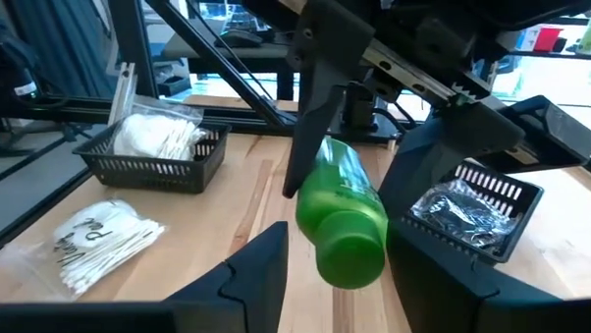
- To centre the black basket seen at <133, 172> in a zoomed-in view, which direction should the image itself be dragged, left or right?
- right
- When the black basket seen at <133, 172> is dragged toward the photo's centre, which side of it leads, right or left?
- right
